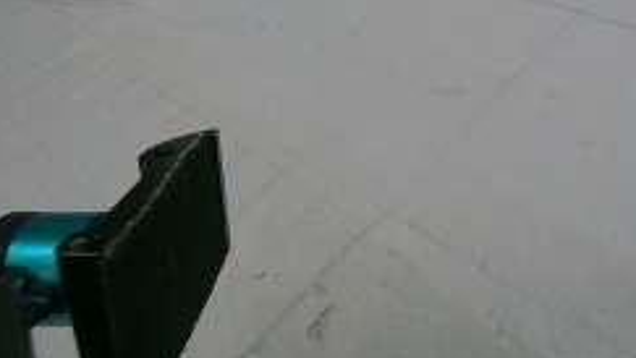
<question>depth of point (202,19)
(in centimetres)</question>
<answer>Roughly 27.3 centimetres.</answer>
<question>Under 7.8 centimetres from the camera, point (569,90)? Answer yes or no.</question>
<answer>No.</answer>
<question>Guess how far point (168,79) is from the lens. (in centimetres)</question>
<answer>I'd say 24.6 centimetres.</answer>
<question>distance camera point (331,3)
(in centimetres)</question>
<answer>Approximately 25.9 centimetres.</answer>
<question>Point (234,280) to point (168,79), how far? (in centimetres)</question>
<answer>It comes to 11.2 centimetres.</answer>
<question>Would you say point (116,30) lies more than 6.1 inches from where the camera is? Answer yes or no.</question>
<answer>Yes.</answer>
